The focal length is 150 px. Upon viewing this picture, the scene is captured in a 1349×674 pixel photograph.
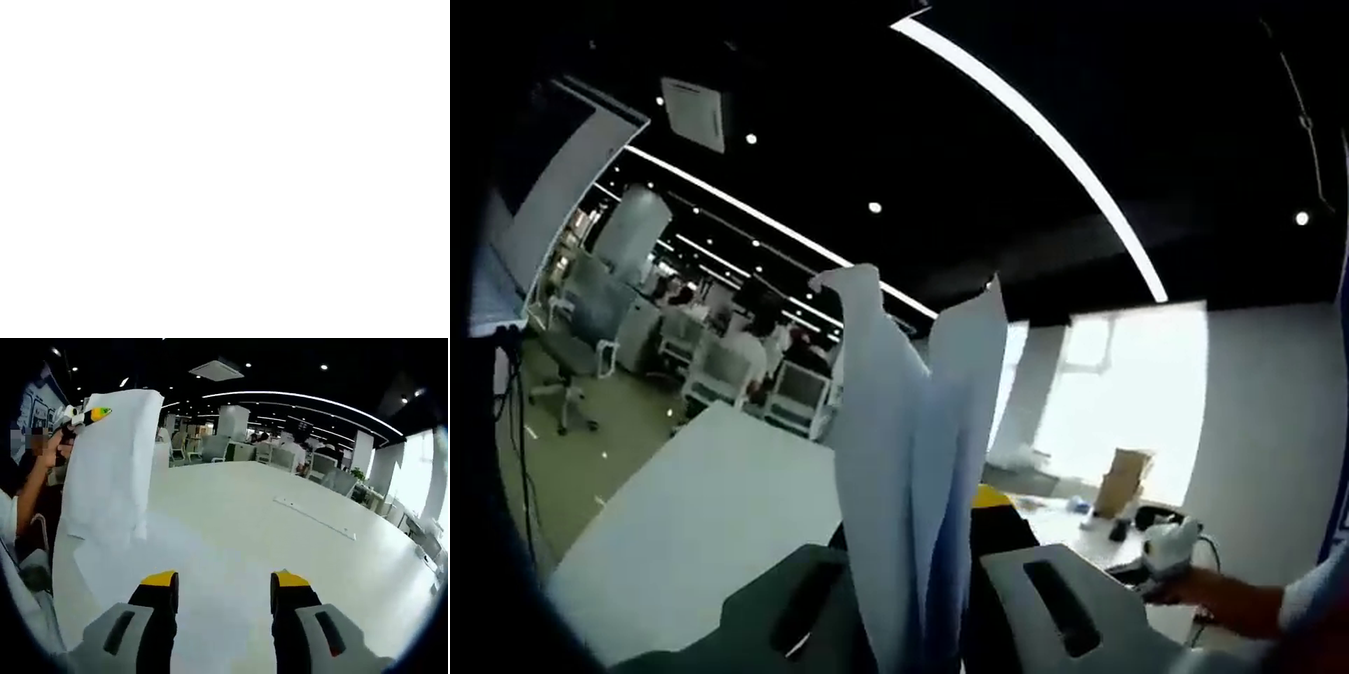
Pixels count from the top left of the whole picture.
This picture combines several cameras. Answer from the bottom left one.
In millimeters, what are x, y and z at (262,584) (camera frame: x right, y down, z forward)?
(50, 101, 173)

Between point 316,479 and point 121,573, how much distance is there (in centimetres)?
247.4

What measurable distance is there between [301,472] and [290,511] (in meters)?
2.113

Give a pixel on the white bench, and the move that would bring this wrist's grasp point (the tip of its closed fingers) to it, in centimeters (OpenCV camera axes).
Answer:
[294,548], offset (11.9, 1.9, 11.7)

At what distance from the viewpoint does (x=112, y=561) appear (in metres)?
0.158

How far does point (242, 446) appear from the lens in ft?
11.212

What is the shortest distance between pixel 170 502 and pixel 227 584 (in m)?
0.244

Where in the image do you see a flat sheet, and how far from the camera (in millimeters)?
(210, 569), 188 millimeters

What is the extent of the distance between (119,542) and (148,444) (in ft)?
0.591

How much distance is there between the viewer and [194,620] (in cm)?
11.9

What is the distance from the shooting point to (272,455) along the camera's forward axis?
7.023 feet

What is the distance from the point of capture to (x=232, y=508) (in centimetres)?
35.5

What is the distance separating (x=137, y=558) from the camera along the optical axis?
7.03 inches

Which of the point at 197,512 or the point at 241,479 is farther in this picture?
the point at 241,479

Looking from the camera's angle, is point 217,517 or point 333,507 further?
point 333,507

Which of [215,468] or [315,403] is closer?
[215,468]

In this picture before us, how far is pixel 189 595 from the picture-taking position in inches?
5.77

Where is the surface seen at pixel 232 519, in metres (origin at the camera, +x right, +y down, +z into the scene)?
(0.016, 0.024, 0.309)

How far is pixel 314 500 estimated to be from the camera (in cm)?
50.2
